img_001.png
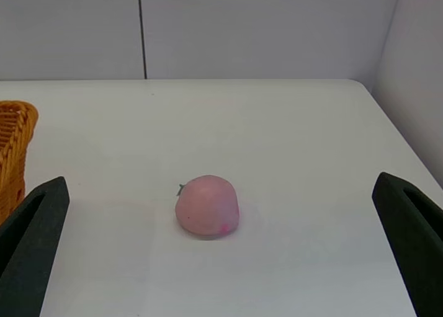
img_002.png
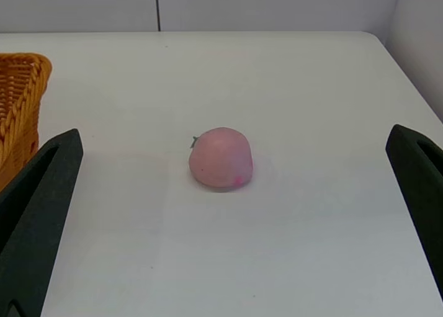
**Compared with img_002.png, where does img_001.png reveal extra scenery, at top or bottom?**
top

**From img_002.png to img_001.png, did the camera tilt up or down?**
up

